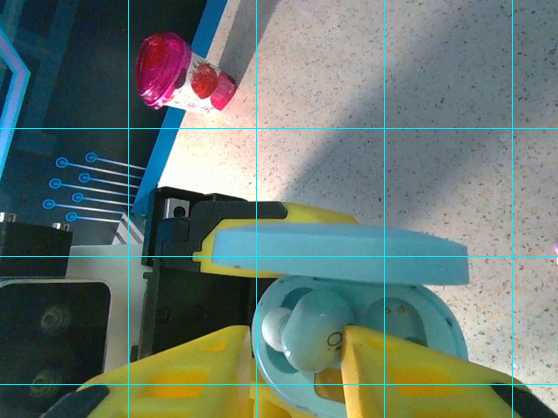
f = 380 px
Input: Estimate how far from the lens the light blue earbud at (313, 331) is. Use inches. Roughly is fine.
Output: 4
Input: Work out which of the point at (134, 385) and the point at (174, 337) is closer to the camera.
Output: point at (134, 385)
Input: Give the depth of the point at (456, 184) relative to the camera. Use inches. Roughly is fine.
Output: 12
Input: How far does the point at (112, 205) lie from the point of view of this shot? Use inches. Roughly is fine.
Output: 27
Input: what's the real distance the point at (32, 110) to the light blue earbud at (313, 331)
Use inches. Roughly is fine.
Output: 24
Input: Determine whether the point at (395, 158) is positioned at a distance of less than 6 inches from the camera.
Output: no
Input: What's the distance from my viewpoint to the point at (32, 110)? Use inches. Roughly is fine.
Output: 21
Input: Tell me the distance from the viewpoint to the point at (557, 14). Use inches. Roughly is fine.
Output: 11
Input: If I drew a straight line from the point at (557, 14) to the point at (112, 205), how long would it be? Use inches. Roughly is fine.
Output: 26
